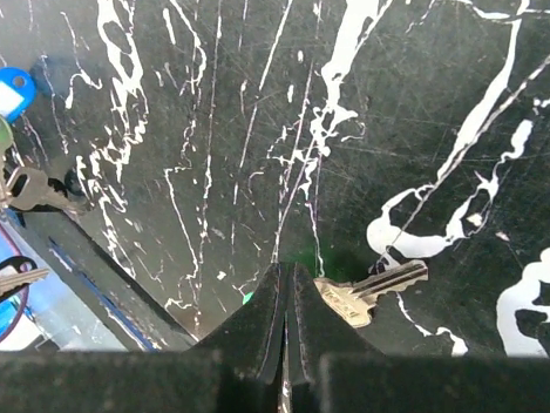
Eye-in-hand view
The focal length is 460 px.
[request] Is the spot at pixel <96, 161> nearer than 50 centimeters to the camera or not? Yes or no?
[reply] yes
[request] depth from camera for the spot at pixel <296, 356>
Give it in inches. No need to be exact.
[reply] Approximately 3 inches.
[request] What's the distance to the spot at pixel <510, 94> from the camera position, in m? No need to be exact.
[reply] The camera is 0.09 meters from the spot at pixel <510, 94>.
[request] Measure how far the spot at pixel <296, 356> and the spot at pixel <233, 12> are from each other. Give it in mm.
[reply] My estimate is 97 millimeters.
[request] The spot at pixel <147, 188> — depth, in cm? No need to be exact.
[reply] About 23 centimeters from the camera.
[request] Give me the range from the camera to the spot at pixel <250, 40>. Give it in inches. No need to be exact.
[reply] 5 inches from the camera.
